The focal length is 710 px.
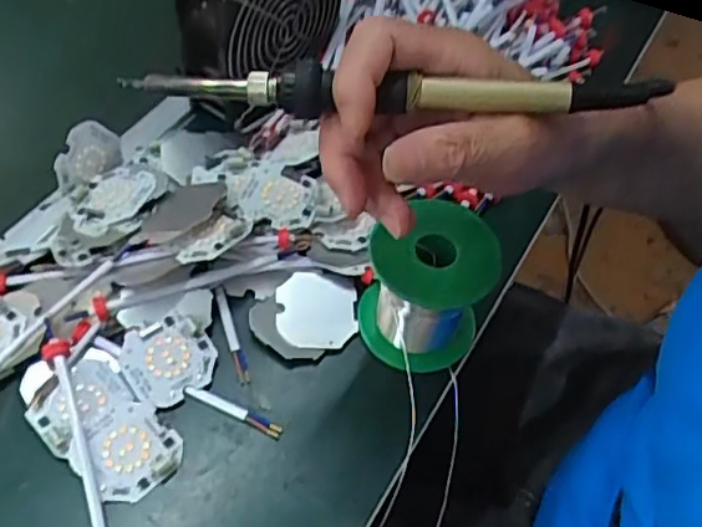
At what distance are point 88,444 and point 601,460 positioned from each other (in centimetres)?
29.3

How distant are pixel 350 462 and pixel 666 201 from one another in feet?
0.758

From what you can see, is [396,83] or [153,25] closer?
[396,83]

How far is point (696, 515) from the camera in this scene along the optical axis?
28.4cm

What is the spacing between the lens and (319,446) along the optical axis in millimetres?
371

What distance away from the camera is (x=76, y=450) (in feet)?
1.154

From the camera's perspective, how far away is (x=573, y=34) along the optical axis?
1.858ft

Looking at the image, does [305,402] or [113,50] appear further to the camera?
[113,50]

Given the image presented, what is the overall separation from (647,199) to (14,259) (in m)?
0.362

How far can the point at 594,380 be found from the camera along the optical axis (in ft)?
1.674

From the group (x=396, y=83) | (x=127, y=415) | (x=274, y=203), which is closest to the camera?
(x=396, y=83)

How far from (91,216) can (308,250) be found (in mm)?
128

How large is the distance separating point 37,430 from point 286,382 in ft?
0.421

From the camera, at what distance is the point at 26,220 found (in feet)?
1.421

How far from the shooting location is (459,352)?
0.429 m

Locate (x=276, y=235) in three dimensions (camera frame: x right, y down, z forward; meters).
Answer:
(-0.043, -0.016, 0.415)

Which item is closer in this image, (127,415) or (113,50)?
(127,415)

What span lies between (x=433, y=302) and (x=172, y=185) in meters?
0.188

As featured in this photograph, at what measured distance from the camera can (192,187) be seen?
17.10 inches

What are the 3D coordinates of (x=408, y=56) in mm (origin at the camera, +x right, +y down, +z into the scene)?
(23, -81, 277)

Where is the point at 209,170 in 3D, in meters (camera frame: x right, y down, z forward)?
(-0.087, -0.057, 0.438)

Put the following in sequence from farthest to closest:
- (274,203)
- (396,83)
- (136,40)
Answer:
(136,40) > (274,203) > (396,83)

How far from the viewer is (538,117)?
283 mm
